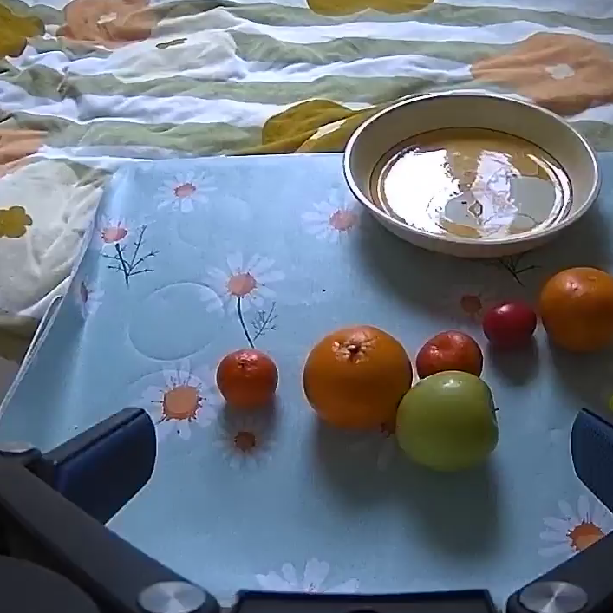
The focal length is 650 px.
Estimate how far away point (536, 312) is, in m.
0.421
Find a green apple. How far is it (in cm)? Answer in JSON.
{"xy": [447, 422], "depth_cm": 31.7}
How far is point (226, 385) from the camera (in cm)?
36.4
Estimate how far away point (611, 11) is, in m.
1.173
